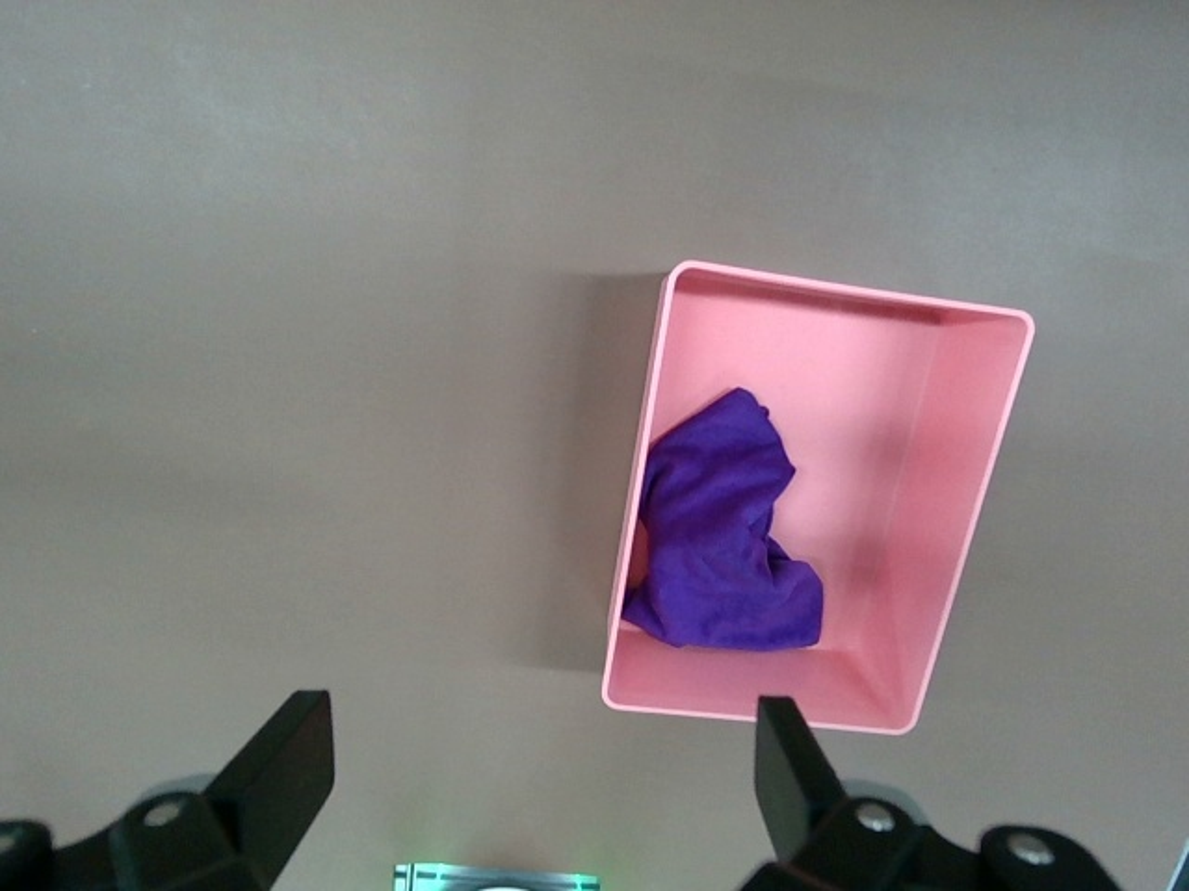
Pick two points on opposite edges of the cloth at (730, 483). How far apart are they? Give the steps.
Real size ≈ 21.2 cm
Opposite edges: (720, 647), (736, 388)
Apparent size = √((736 - 720)² + (647 - 388)²) = 259 px
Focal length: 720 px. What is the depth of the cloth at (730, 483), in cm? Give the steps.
Depth = focal length × real size / apparent size = 720 × 21.2 / 259 = 58.9 cm
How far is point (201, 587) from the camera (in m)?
0.593
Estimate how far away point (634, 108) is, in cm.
50.8
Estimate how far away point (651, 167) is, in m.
0.520
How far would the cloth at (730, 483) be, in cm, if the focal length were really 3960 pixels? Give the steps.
Depth = focal length × real size / apparent size = 3960 × 21.2 / 259 = 324.1 cm
